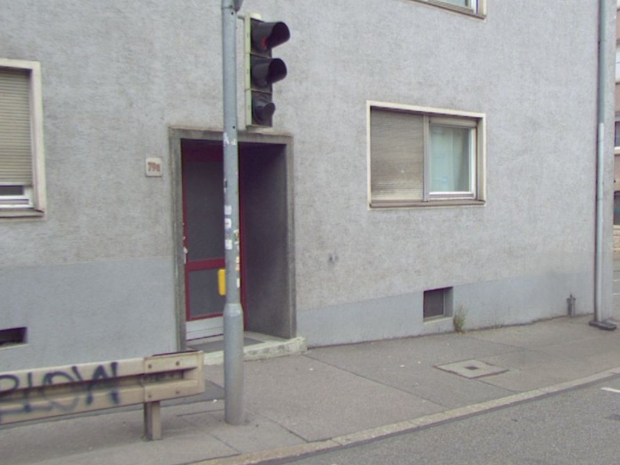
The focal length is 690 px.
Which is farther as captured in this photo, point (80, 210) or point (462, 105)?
point (462, 105)

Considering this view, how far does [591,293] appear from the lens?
8687 millimetres

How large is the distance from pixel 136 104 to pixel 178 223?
3.95ft

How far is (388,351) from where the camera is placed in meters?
8.30

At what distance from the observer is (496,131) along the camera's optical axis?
1073 cm

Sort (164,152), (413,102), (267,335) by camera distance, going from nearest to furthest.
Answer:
(164,152) → (267,335) → (413,102)

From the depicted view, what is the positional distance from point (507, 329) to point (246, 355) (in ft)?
15.6

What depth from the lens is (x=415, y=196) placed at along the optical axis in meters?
9.67

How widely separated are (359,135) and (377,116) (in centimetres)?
50

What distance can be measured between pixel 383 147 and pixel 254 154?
6.06ft

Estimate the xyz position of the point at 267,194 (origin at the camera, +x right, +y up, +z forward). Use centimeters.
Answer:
(-50, 44, 829)

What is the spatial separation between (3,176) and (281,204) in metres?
3.10

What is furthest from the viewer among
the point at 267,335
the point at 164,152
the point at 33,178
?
the point at 267,335

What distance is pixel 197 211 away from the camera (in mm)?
8231

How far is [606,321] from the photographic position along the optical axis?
9008 mm

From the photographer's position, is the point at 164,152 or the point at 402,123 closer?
the point at 164,152

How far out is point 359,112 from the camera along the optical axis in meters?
8.79

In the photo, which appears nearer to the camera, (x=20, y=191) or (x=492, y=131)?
(x=20, y=191)

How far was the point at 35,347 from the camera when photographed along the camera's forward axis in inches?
244

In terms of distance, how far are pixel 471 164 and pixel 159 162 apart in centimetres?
546

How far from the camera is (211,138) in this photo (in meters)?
7.89

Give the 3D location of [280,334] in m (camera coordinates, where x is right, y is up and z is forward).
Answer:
(-0.34, -1.16, 8.04)

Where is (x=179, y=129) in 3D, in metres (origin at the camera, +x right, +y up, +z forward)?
(-1.33, 1.00, 7.06)
